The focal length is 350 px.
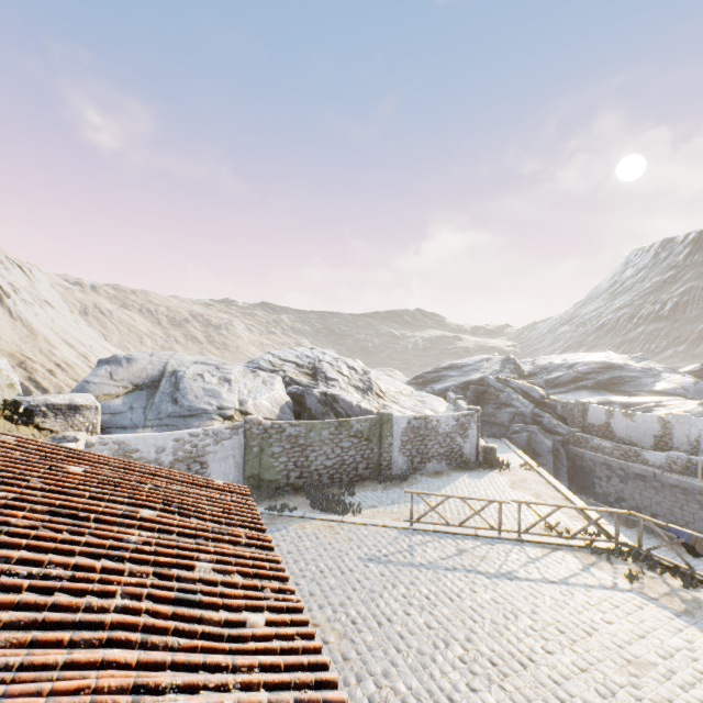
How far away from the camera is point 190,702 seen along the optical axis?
226 cm

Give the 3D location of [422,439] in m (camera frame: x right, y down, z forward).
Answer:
(3.64, 4.55, 18.08)

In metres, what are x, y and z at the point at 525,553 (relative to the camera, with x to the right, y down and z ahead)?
(5.31, 6.15, 10.72)

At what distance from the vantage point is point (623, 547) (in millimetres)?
11094

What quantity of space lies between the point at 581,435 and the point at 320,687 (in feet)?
88.8

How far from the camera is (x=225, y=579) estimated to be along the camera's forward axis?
3.77 metres

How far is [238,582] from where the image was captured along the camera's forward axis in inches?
150

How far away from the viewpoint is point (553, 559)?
1040 centimetres

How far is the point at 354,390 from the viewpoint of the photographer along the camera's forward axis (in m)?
24.6

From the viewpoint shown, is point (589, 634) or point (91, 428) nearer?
point (589, 634)

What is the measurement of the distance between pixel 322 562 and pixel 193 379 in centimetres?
1082

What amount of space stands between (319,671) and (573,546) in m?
11.5

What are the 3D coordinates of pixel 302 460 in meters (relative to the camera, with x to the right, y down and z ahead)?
(-2.13, 4.77, 15.34)

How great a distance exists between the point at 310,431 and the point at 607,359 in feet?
117

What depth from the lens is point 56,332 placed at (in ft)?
113

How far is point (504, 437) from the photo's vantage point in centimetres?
2634

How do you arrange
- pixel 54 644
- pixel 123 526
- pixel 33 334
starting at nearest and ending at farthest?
1. pixel 54 644
2. pixel 123 526
3. pixel 33 334

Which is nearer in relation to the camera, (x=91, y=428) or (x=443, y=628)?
(x=443, y=628)

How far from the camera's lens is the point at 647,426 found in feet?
69.3

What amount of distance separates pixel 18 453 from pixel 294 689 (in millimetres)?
5024

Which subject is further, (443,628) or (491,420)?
(491,420)

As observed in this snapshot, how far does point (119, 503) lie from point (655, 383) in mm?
41022

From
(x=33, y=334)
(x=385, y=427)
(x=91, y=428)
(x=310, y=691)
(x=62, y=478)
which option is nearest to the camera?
(x=310, y=691)
